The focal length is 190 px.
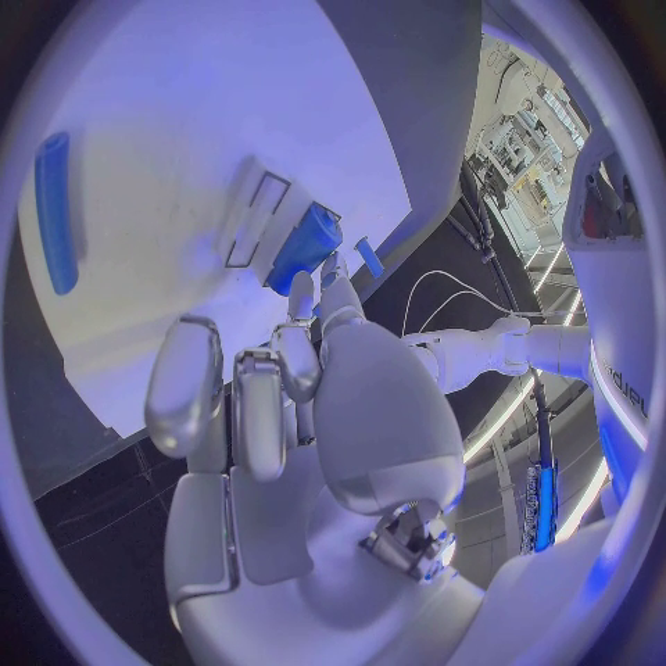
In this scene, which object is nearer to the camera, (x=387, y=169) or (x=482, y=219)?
(x=387, y=169)

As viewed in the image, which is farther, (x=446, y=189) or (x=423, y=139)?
(x=446, y=189)

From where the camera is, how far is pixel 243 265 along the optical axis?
0.12 m

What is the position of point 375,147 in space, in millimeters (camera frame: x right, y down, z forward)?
(39, -119, 119)

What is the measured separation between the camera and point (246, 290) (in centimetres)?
16.1

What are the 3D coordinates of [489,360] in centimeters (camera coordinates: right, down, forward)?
(36.1, 5.0, 31.9)

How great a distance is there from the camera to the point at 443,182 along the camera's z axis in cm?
27.0

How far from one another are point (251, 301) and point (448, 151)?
31.5 centimetres

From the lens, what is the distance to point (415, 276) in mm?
663

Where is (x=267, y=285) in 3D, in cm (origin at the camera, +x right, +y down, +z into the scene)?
(-4.7, -3.0, 14.2)

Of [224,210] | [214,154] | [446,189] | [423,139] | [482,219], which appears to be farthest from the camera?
[482,219]

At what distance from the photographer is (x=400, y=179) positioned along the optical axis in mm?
180

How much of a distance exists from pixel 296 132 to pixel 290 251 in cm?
6.2

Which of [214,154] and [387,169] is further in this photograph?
[387,169]

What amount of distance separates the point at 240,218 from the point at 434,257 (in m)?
0.73

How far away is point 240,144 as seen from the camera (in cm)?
6.6

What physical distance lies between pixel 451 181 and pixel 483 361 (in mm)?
317

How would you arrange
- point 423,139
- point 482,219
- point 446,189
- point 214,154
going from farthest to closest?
1. point 482,219
2. point 446,189
3. point 423,139
4. point 214,154

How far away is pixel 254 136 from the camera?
6.7cm

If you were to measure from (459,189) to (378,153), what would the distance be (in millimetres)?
632

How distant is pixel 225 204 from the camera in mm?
86

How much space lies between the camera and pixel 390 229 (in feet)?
0.96

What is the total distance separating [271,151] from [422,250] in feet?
2.34
